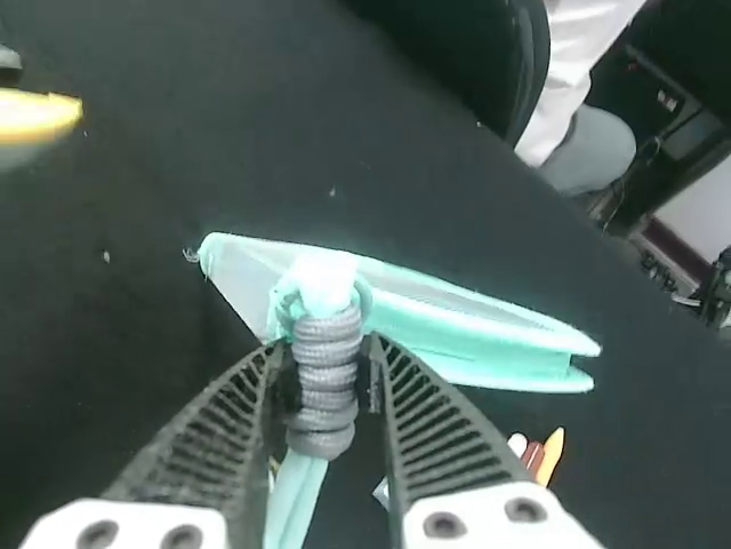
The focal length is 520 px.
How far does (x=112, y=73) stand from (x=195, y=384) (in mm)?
242

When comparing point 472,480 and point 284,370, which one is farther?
point 284,370

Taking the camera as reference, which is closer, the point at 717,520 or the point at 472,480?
the point at 472,480

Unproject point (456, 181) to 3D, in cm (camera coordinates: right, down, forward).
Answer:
(8.5, -7.5, 45.3)

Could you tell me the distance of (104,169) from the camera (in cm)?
33.6

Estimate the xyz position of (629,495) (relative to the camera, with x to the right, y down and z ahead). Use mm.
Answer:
(184, 155, 353)

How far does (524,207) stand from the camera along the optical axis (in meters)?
0.468

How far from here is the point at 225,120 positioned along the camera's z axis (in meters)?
0.396

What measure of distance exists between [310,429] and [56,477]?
19.5 centimetres

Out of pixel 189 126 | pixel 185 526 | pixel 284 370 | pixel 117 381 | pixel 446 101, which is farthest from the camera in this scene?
pixel 446 101

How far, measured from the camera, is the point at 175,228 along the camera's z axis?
332 mm

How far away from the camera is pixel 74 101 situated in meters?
0.356

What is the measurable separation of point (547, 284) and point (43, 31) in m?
0.432

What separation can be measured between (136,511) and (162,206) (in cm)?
29.2

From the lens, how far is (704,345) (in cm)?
45.7

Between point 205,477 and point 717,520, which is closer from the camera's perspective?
point 205,477

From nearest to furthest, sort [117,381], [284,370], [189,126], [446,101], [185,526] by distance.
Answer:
[185,526], [284,370], [117,381], [189,126], [446,101]

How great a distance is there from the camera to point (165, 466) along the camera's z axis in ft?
0.265

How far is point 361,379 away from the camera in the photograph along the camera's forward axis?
0.389 ft

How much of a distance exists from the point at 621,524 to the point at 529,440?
0.254ft

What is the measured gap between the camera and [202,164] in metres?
0.367

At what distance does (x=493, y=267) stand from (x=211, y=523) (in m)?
0.371

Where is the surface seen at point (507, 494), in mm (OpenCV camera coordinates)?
(21, 33, 75)
